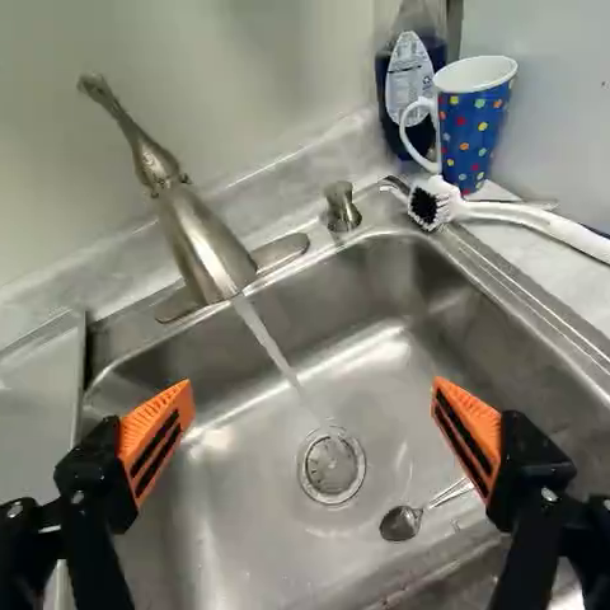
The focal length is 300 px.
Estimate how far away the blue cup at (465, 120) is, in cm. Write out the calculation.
True size ≈ 11.2 cm
Opposite edges: (409, 104), (499, 130)
Size in the image = √((499 − 409)² + (130 − 104)²) = 94 px
Distance from the camera = focal length × true size / size in the image = 300 × 11.2 / 94 = 35.7 cm
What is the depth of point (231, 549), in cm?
44.7
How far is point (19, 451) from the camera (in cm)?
37.4
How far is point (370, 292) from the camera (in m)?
0.510
